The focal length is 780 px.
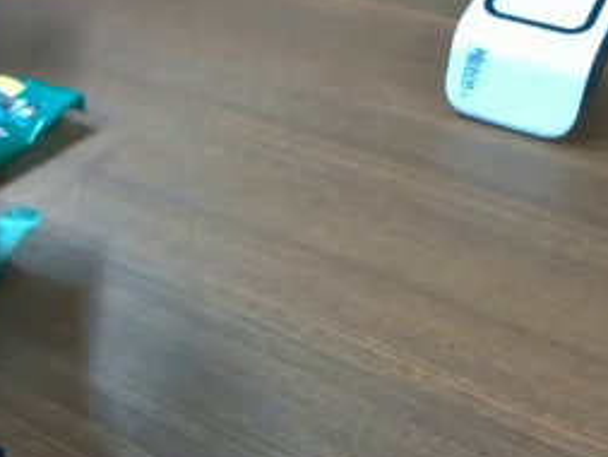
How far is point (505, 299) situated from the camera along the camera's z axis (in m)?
0.366

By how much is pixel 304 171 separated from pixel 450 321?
14.3 centimetres

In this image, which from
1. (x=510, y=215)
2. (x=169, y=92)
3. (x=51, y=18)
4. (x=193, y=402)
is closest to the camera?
(x=193, y=402)

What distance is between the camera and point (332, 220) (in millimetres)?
417

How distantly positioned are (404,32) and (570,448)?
1.331 ft

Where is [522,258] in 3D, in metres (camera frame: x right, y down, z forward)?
(0.113, 0.015, 0.391)

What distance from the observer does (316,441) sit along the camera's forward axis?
0.995 ft

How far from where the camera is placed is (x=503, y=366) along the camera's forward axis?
1.088 ft

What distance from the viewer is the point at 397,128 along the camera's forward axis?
0.495m

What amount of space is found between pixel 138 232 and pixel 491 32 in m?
0.245

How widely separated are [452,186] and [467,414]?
0.165 m

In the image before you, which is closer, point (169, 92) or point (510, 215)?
point (510, 215)

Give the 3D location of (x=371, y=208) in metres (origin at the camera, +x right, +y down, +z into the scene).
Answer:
(0.038, -0.011, 0.427)

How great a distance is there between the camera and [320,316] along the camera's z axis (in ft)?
1.177

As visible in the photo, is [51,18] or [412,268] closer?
[412,268]

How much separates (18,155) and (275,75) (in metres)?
0.182

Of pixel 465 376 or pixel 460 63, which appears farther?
pixel 460 63

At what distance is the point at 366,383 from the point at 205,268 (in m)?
0.106

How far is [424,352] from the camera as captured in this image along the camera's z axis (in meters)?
0.339

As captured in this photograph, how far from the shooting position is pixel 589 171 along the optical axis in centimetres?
45.5

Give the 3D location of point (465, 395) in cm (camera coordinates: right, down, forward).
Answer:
(6.8, 6.9, 32.0)

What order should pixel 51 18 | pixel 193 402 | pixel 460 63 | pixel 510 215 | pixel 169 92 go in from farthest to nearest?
1. pixel 51 18
2. pixel 169 92
3. pixel 460 63
4. pixel 510 215
5. pixel 193 402

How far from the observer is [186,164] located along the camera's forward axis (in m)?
0.462
